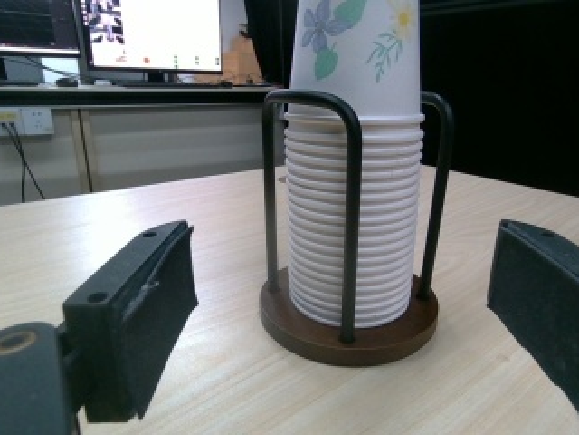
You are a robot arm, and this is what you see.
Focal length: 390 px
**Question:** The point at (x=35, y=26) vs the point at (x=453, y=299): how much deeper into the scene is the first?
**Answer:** 129.1 cm

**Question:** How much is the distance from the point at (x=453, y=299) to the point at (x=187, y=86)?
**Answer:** 162.0 cm

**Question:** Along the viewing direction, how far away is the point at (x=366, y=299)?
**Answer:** 20.0 cm

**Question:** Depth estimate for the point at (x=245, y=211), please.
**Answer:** 42.3 cm

